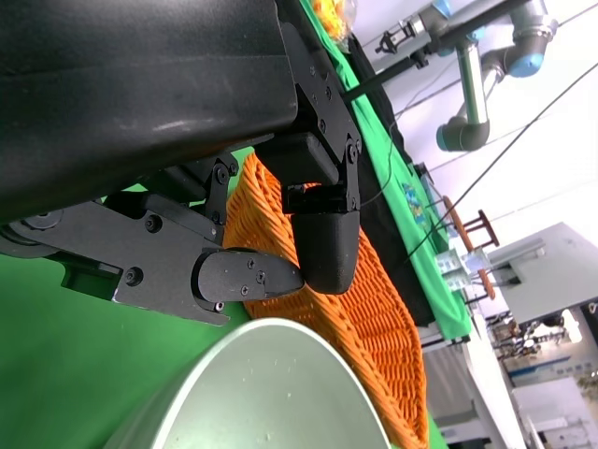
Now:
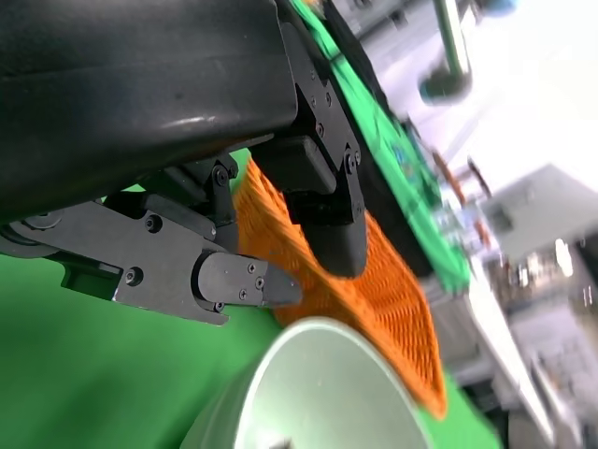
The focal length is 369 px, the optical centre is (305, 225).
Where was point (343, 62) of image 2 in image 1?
[362, 96]
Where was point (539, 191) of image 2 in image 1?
[550, 248]
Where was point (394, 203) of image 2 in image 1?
[399, 239]
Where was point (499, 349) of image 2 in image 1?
[495, 407]
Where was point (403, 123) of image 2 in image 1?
[417, 167]
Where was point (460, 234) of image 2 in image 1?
[463, 280]
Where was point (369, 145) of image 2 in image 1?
[380, 179]
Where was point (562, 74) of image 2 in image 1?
[579, 136]
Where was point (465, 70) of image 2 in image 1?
[483, 120]
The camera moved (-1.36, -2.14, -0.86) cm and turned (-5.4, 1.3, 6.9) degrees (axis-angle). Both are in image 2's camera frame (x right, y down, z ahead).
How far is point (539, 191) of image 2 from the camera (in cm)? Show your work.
Match in image 1: (550, 248)
Lens distortion: small
With the camera's turn undone = (550, 248) rotated by (5.4, -1.3, -6.9) degrees = (538, 184)
Disparity in y = 184 − 191 = -7 px, too small to triangulate
Estimated depth ≈ 130.6 cm
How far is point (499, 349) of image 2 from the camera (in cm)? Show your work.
Match in image 1: (495, 407)
Lens distortion: small
With the camera's turn undone = (495, 407) rotated by (5.4, -1.3, -6.9) degrees = (495, 342)
Disparity in y = 342 − 349 = -7 px, too small to triangulate
Estimated depth ≈ 110.3 cm
